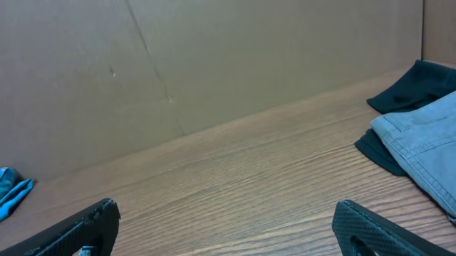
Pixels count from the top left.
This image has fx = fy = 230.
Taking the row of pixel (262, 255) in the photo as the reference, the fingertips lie above it.
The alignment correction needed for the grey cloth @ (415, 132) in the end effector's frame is 268 millimetres right and 71 millimetres down.
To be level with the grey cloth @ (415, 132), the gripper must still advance 223 millimetres.
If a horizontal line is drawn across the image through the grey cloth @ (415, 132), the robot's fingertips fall below it.
